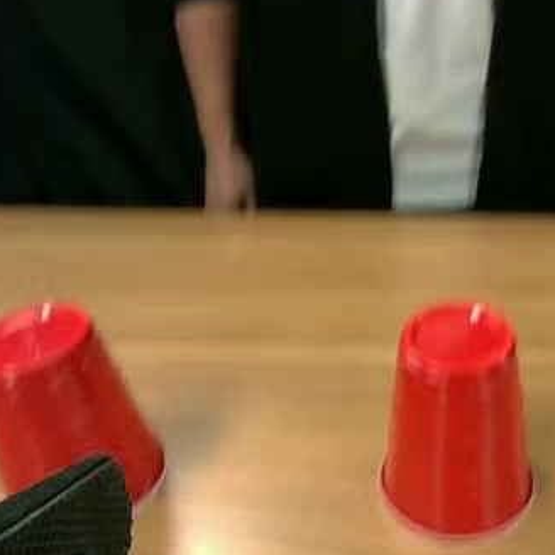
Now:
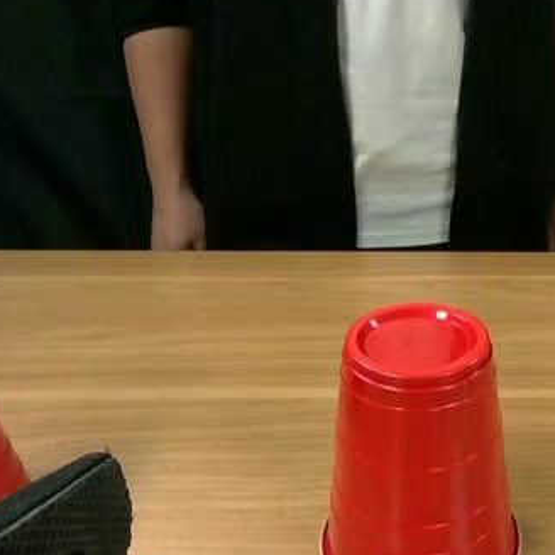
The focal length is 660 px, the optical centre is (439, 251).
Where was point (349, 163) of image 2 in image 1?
[386, 133]
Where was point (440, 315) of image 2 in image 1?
[474, 315]
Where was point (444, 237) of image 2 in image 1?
[472, 202]
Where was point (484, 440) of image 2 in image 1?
[508, 413]
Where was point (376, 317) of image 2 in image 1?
[424, 315]
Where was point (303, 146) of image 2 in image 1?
[345, 121]
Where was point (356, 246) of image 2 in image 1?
[392, 204]
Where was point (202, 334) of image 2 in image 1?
[264, 298]
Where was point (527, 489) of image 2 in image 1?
[541, 442]
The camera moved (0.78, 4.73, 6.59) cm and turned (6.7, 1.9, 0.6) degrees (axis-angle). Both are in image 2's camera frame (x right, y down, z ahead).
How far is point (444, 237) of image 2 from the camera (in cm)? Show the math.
Match in image 1: (472, 202)
Lens distortion: small
Without the rotation = (472, 202) rotated by (-6.7, -1.9, -0.6) degrees = (450, 279)
Parallax in y = 279 - 237 = 42 px
Pixels from centre = 279 - 251 = 28 px
Depth = (focal length * move down - pixels from centre * move ahead) / parallax = (660 * 4.73 - 28 * 6.59) / 42 = (3121.8 - 184.52) / 42 = 2937.28 / 42 = 69.9 cm
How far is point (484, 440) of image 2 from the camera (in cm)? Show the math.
Match in image 1: (508, 413)
Lens distortion: small
Without the rotation = (508, 413) rotated by (-6.7, -1.9, -0.6) degrees = (490, 496)
Parallax in y = 496 - 440 = 56 px
Pixels from centre = 496 - 251 = 245 px
Depth = (focal length * move down - pixels from centre * move ahead) / parallax = (660 * 4.73 - 245 * 6.59) / 56 = (3121.8 - 1614.55) / 56 = 1507.25 / 56 = 26.9 cm
